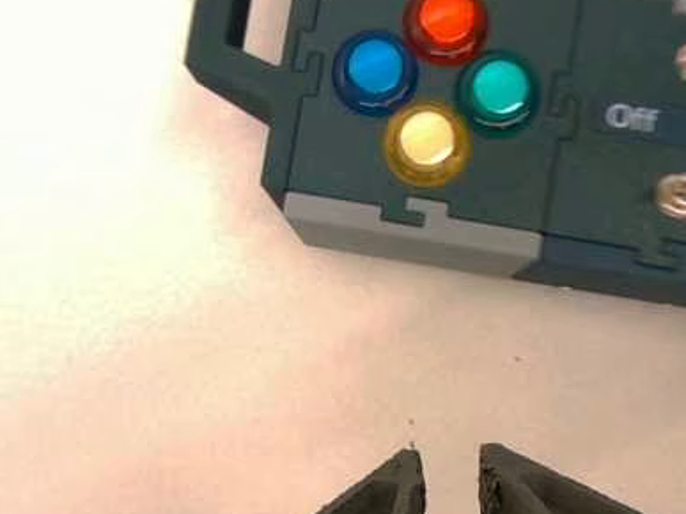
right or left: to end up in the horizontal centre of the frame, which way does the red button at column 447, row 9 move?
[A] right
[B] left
B
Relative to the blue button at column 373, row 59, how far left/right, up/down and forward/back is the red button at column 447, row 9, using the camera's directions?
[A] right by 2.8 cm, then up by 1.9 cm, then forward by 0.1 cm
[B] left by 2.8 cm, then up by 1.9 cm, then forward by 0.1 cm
A
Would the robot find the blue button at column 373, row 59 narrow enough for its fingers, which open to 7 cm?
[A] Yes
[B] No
A
